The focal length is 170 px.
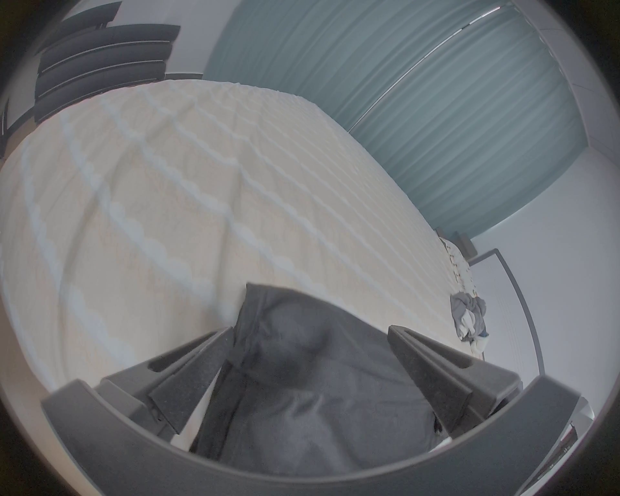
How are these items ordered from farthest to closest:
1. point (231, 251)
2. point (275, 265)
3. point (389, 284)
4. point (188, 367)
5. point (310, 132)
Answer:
point (310, 132) → point (389, 284) → point (275, 265) → point (231, 251) → point (188, 367)

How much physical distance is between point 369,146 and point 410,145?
0.353 meters

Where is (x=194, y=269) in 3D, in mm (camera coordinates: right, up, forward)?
(-99, -18, 126)

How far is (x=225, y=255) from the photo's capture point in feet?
0.496

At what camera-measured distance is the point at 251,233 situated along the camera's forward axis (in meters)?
0.181

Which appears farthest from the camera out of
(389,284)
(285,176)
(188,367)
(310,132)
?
(310,132)

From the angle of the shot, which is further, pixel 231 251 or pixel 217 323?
pixel 231 251

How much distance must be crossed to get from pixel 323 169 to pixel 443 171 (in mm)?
1486

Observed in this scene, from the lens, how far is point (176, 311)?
0.341 feet

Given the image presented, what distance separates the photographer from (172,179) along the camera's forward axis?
0.484 feet

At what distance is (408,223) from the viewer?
2.232 ft

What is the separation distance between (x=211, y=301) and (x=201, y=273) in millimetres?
26

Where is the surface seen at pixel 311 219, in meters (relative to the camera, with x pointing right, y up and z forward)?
(0.002, 0.045, 0.259)

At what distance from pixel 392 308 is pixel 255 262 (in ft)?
0.836

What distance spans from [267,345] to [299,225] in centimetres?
15.8

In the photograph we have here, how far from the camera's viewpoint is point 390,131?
44.01 inches

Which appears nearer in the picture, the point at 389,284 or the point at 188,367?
the point at 188,367

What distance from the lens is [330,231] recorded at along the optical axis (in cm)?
27.4

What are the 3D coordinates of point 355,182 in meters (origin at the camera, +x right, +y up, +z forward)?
(0.141, 0.202, 0.485)

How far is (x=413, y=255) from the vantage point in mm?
504

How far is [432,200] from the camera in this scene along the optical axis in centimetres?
136.8

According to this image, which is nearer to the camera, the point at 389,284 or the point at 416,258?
the point at 389,284

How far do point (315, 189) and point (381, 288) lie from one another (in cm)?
22.4
